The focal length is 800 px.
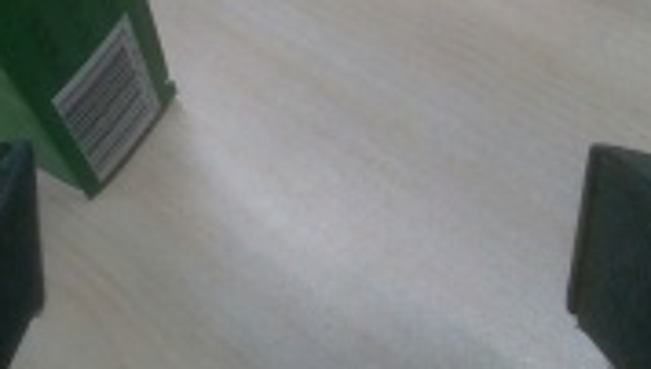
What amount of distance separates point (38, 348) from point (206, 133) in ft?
0.167

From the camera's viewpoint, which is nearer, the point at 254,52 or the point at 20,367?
the point at 20,367

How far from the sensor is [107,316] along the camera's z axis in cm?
14.0

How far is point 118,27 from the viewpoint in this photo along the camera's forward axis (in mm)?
123

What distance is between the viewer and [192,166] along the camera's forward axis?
0.500ft

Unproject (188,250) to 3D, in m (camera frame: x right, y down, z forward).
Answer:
(-0.026, 0.012, 0.145)

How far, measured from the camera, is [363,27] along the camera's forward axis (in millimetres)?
166

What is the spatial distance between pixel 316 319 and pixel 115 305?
3.6 cm

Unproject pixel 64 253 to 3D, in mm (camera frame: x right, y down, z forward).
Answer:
(-49, 13, 145)

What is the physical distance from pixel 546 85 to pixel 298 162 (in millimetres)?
51

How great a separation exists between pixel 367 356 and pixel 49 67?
71 mm

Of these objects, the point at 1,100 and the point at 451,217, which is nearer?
the point at 1,100

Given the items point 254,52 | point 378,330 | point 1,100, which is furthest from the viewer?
point 254,52

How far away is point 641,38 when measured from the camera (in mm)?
165

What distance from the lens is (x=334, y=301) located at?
0.142m

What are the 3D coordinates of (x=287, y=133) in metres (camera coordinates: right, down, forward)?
(-0.008, -0.010, 0.156)

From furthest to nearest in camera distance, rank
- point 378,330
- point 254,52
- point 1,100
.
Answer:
point 254,52 > point 378,330 > point 1,100

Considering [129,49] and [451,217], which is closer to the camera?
[129,49]

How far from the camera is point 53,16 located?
0.349 ft

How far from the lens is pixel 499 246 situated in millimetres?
147

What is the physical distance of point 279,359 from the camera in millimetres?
138

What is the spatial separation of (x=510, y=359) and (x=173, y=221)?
0.208ft
